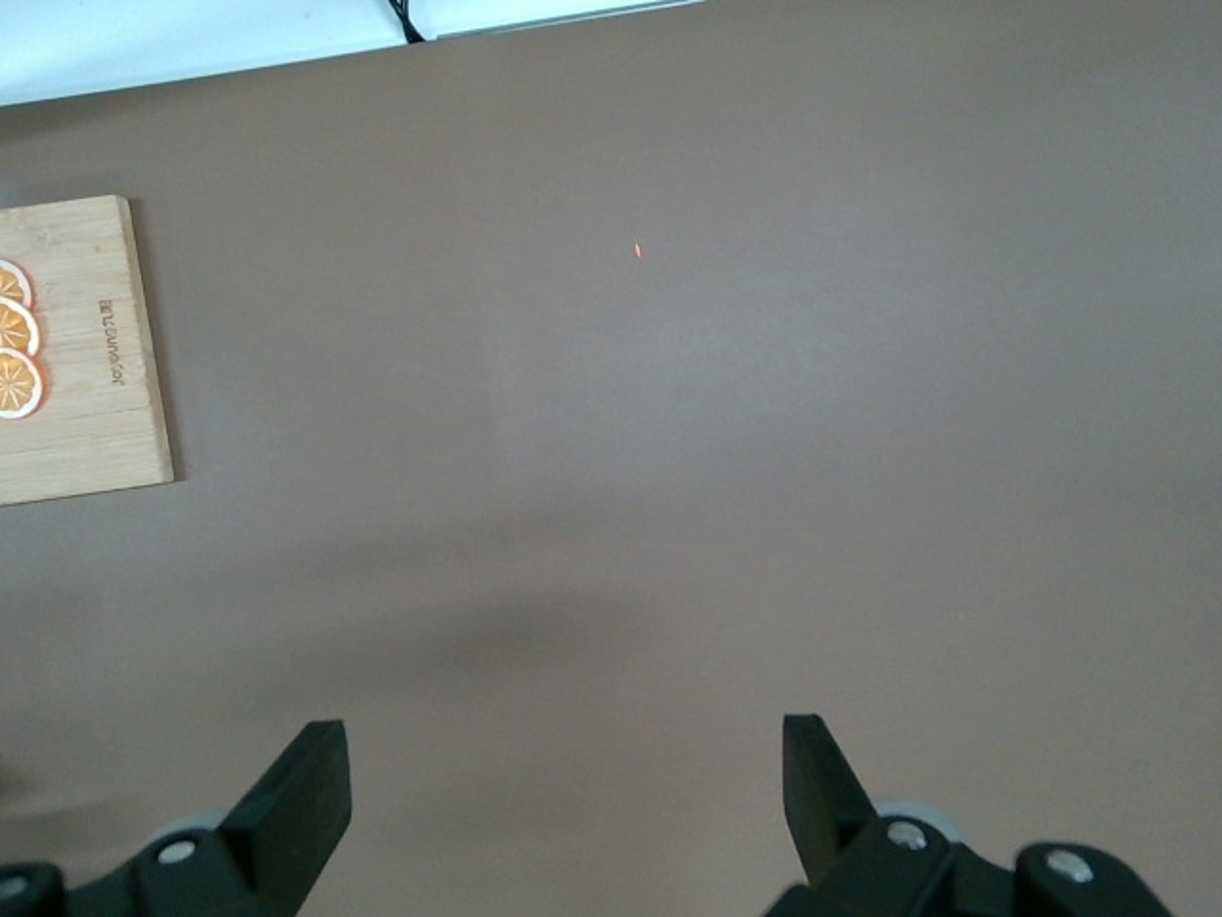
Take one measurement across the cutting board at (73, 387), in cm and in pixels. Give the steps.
Real size ≈ 23.4 cm
Opposite edges: (49, 205), (87, 491)
Size in the image = √((87 − 49)² + (491 − 205)²) = 289 px
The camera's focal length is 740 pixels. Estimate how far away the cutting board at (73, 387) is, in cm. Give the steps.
Depth = focal length × real size ÷ size in the image = 740 × 23.4 ÷ 289 = 59.9 cm
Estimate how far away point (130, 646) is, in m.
0.628
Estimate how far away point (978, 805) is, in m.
0.631
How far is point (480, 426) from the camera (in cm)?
61.7
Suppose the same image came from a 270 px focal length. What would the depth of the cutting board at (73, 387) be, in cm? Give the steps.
Depth = focal length × real size ÷ size in the image = 270 × 23.4 ÷ 289 = 21.9 cm
